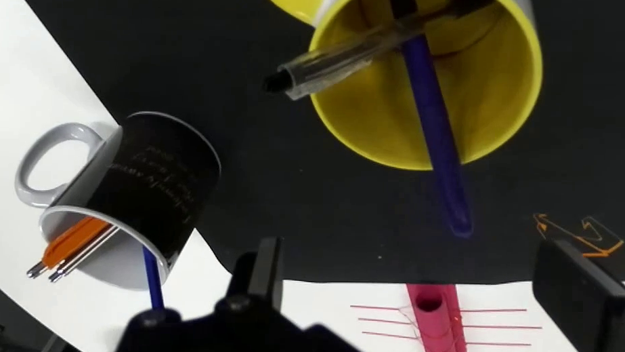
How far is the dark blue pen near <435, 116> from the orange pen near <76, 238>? 253 millimeters
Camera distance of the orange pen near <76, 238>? 324 millimeters
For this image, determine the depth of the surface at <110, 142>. 344 millimeters
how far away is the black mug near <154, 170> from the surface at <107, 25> 97 millimeters
